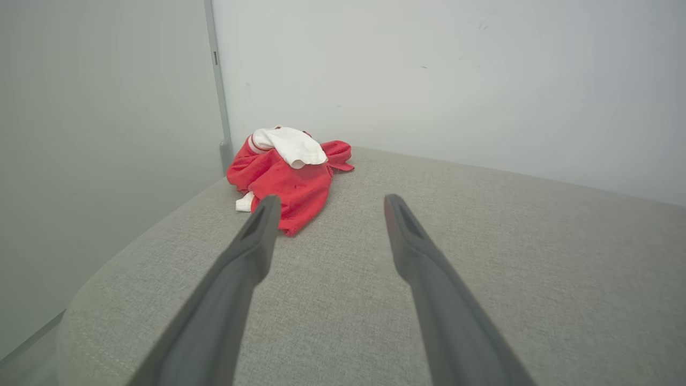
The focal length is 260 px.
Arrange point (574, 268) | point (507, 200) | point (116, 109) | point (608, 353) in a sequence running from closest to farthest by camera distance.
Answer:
point (608, 353), point (574, 268), point (507, 200), point (116, 109)

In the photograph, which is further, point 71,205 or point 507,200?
point 71,205

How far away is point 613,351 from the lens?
196mm

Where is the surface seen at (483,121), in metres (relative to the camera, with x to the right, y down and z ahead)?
(0.339, -0.153, 0.622)

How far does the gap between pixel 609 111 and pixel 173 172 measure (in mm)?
1054

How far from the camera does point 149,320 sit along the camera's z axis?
22.9cm

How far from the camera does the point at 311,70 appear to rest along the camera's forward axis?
70.8 cm

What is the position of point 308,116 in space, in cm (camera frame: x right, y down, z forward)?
(-9.5, -20.3, 77.1)

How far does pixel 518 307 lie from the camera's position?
22.8cm

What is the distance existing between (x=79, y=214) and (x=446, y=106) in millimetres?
835

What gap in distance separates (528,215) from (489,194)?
0.200 feet

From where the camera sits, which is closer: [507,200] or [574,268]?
[574,268]

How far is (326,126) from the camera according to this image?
766 mm

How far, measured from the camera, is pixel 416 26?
58.3 centimetres

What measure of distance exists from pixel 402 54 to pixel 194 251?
0.592 m

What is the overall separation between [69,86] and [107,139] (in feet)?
0.390

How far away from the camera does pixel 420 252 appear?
75 mm

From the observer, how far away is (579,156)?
58.6 centimetres

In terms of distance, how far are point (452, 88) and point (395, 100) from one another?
0.444 ft

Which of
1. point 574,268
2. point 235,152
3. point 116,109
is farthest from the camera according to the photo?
point 235,152

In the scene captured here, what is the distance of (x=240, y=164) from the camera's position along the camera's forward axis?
0.371m

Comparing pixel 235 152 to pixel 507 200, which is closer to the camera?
pixel 507 200

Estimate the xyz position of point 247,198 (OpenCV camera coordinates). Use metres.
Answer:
(-0.121, 0.016, 0.339)
